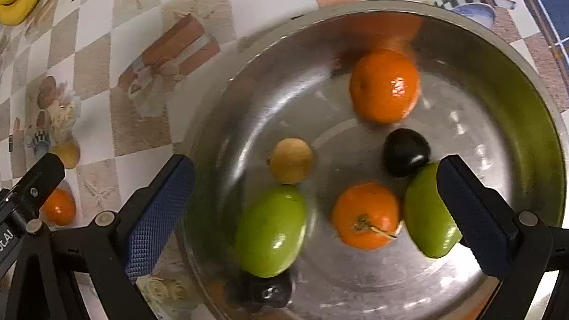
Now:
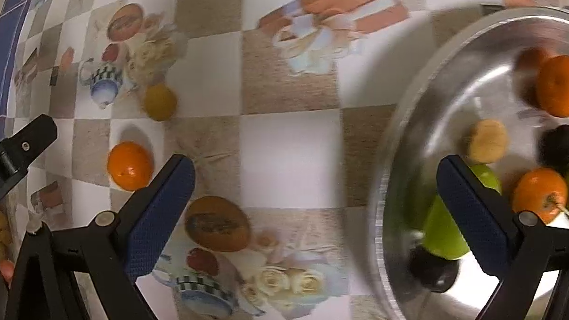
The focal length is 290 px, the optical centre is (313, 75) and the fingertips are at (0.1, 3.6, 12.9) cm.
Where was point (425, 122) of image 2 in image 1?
[226, 149]
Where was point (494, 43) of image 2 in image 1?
[292, 57]
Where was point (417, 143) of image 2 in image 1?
[222, 170]
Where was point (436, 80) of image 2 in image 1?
[218, 110]
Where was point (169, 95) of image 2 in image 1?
[75, 148]
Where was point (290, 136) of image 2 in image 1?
[145, 171]
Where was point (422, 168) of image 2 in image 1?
[237, 191]
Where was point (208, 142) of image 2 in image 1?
[100, 181]
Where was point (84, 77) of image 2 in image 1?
[28, 142]
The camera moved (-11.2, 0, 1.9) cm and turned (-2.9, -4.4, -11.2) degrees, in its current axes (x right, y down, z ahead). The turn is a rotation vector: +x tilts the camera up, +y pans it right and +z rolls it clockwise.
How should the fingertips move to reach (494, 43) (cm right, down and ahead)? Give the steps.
Same point in image 1: (292, 57)
Lens distortion: too large to triangulate
Depth by eye ≈ 15.2 cm
Right of the camera ≈ 11.1 cm
Down from the camera ≈ -1.9 cm
Offset = (right, down, depth) - fingertips = (11.1, -1.9, 15.2) - (0.1, 3.6, 12.9) = (11.0, -5.5, 2.3) cm
Between the fingers? no
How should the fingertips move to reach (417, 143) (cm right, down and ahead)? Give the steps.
Same point in image 1: (222, 170)
Lens distortion: too large to triangulate
Depth by eye ≈ 15.4 cm
Right of the camera ≈ 5.9 cm
Down from the camera ≈ 3.9 cm
Offset = (right, down, depth) - fingertips = (5.9, 3.9, 15.4) - (0.1, 3.6, 12.9) = (5.8, 0.3, 2.5) cm
Between the fingers? no
